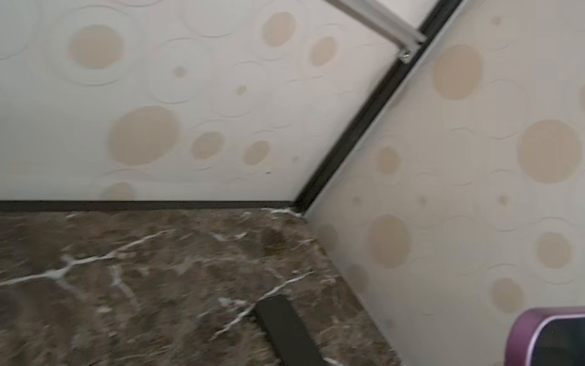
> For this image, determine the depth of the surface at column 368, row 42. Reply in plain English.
774 mm.
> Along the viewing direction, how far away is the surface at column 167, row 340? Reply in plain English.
About 562 mm.
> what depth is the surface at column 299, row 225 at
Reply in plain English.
It's about 921 mm away.
